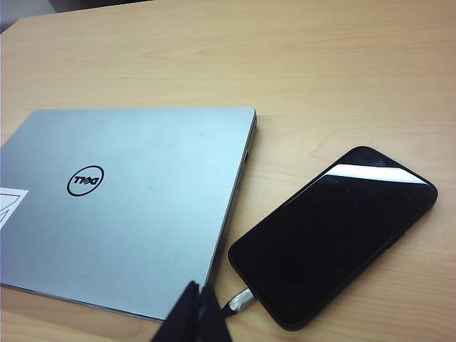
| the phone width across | 7.9 cm |
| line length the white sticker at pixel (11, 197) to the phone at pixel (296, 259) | 30.4 cm |
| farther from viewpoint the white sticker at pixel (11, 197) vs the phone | the white sticker |
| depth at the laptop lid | 29.5 cm |
